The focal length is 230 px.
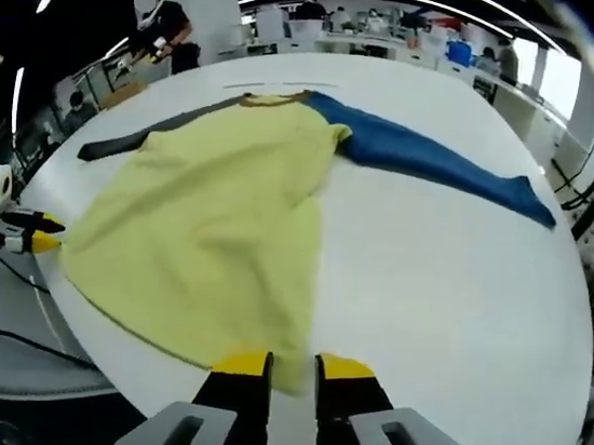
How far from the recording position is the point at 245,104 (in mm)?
365

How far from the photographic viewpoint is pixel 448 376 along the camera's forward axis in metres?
0.091

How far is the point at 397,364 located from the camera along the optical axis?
0.102 meters

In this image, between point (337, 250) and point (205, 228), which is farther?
point (205, 228)

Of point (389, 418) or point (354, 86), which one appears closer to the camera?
point (389, 418)

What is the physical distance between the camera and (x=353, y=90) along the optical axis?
402 millimetres

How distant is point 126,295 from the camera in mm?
141

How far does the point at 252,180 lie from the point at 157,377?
18.3 cm

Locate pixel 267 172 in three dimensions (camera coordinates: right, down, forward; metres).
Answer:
(-0.029, -0.049, 0.219)

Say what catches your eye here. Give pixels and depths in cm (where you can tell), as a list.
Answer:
- black cable (8, 331)
- blue sleeve (441, 162): 21.2 cm
- person (164, 22)

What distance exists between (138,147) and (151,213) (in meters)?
0.236

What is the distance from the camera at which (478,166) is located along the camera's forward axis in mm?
218

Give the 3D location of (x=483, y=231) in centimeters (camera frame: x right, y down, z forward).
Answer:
(16.9, 0.3, 15.8)

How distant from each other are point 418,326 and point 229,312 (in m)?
0.119

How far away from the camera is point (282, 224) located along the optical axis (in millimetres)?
174

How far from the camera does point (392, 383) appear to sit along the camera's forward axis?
0.095m

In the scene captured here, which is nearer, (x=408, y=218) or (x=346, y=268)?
(x=346, y=268)

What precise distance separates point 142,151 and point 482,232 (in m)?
0.463
